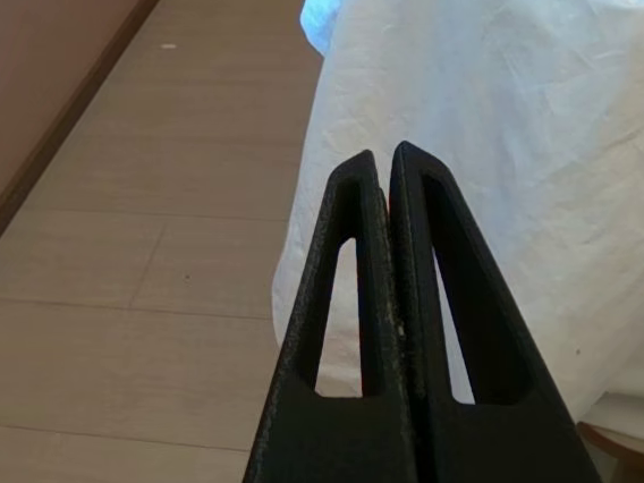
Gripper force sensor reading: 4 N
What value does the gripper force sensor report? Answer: The gripper force sensor reports a value of 4 N.
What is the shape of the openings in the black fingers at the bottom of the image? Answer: The openings are elongated and taper towards the fingertips.
Is the floor seen at 137,242 in front of pixel 259,93, as seen from the camera? Answer: Yes.
How far away from the viewer does pixel 101,195 sit? Reply in plain English. Answer: It's roughly 1204 millimetres from the lens.
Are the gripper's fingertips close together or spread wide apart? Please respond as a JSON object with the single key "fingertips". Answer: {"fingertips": "close together"}
distance camera pixel 611,392
Reply in plain English. Answer: I'd say 437 millimetres.
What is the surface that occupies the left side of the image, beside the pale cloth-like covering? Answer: It is a light brown floor with visible seams.
Tell me the distance between the floor seen at 137,242 and pixel 22,248. Reply in plain English. Answer: Around 180 millimetres, point to point.
